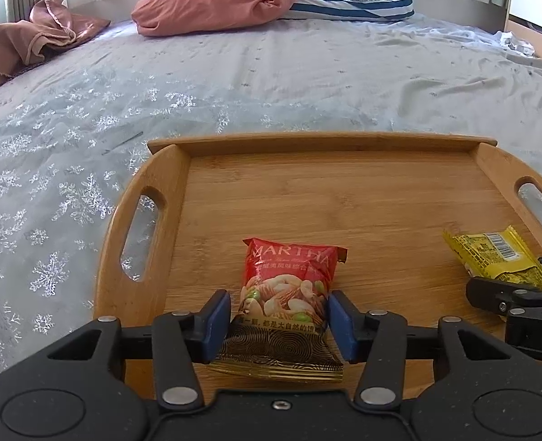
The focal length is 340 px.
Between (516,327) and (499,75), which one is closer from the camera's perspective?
(516,327)

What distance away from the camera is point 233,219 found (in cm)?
25.1

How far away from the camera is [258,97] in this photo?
1.470 ft

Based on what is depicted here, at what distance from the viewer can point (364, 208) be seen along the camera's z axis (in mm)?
259

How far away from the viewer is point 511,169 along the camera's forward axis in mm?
274

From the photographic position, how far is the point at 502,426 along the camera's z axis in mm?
42

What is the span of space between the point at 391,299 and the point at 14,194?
36.8 centimetres

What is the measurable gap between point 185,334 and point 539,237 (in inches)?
11.39

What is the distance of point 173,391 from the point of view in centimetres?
6.2

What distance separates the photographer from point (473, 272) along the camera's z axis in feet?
0.619

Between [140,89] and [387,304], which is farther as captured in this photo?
[140,89]

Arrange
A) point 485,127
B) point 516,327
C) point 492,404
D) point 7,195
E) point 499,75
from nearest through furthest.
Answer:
point 492,404 → point 516,327 → point 7,195 → point 485,127 → point 499,75

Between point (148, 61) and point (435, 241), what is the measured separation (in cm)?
66.7

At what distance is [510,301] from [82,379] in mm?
184

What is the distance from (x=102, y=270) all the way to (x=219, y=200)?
0.383 feet

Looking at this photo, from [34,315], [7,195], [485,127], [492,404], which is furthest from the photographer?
[485,127]

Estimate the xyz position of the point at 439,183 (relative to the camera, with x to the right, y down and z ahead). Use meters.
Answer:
(0.155, -0.034, 0.284)

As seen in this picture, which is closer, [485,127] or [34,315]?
[34,315]

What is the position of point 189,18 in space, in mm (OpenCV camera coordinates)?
(-231, -557, 798)

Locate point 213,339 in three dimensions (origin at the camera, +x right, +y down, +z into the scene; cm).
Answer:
(-1.9, 4.0, 10.7)

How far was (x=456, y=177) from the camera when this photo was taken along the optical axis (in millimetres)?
291

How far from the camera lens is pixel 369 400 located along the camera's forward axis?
0.058 metres

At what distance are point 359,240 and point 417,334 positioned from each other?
14.4 cm
